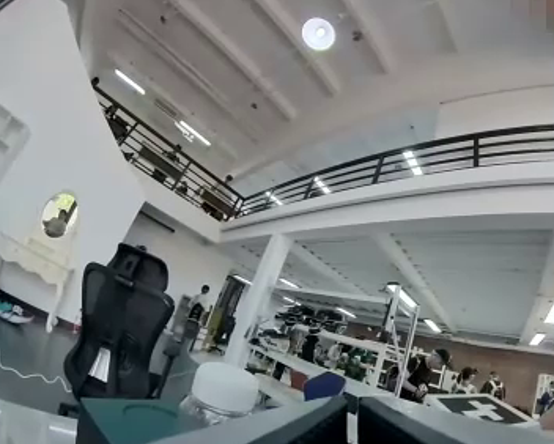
[INFO] point 499,369 camera range: 10.4 feet
[INFO] more distant of point 441,211 / point 331,181: point 331,181
[INFO] front-most of point 307,145, point 358,133: point 358,133
[INFO] point 543,255 depth (from camera): 5.2 feet
[INFO] point 268,425 camera range: 0.2 feet
